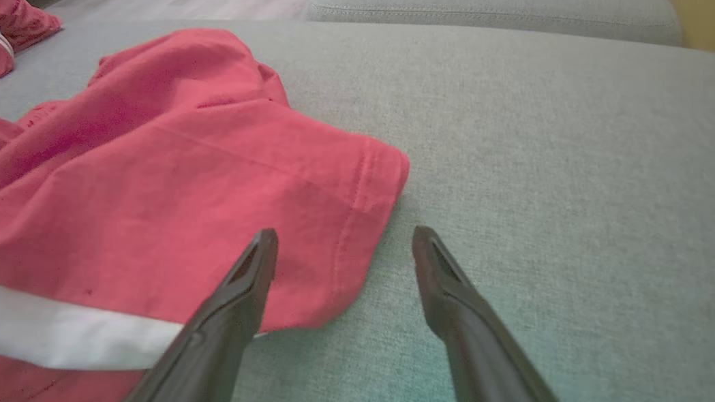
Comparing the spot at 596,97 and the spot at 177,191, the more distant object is the spot at 596,97.
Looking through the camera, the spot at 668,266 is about 6.0 inches away.
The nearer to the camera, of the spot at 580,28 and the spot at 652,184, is the spot at 652,184.
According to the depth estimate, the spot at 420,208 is 6.8 inches from the camera.
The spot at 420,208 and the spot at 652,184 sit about 5.0 inches from each other.
